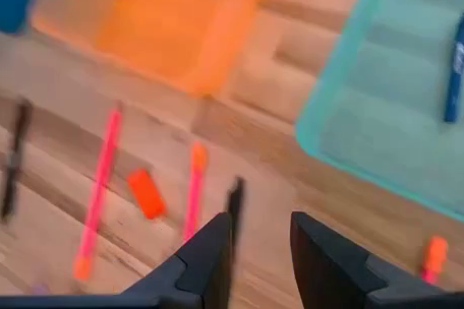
How big is the gap between the gripper tips and the blue crayon at column 456, row 68?
A. 9.3 inches
B. 15.2 inches
C. 24.8 inches
=> A
